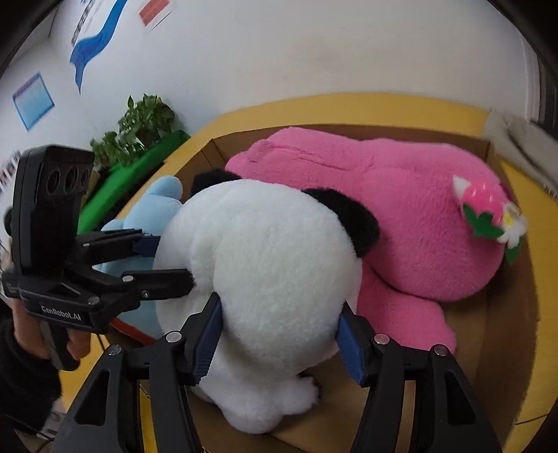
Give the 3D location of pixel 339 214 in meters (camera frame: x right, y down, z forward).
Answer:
(0.034, -0.014, 0.114)

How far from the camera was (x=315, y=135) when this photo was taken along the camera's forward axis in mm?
180

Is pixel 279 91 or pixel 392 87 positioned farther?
pixel 279 91

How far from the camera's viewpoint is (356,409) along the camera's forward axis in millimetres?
129

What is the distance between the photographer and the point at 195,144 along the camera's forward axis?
0.711 meters

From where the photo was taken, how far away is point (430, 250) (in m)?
0.106

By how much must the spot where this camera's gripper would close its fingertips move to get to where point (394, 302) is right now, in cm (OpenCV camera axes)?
(8.4, 0.9, 0.5)

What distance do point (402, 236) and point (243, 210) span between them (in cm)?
9.8

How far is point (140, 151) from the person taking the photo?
104.7 centimetres

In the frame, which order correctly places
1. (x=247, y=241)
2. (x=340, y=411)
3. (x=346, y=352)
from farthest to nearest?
(x=340, y=411) → (x=247, y=241) → (x=346, y=352)

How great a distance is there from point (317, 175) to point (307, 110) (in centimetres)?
55.2

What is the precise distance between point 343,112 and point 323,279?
1.853ft

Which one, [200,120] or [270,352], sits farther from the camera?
[200,120]

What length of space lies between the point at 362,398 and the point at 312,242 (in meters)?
0.145

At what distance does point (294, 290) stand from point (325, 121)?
517mm

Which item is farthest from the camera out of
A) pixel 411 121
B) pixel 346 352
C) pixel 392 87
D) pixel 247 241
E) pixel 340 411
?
pixel 392 87

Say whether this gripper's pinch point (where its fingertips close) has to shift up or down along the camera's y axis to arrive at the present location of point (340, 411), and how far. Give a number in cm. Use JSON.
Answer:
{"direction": "down", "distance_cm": 10.8}

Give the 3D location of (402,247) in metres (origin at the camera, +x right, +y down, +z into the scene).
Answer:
(0.079, 0.005, 0.120)

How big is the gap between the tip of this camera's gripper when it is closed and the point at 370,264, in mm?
74

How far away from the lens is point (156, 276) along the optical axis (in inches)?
4.64

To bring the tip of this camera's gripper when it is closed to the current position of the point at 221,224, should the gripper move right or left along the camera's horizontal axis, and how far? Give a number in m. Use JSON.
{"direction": "left", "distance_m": 0.031}

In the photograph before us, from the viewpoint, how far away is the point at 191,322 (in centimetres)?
8.6

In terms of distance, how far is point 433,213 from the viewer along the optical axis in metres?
0.101

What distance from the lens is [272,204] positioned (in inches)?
4.45

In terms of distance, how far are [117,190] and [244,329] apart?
1.166 meters

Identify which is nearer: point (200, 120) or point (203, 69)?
point (203, 69)

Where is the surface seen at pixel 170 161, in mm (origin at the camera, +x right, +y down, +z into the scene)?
(-391, -287, 683)
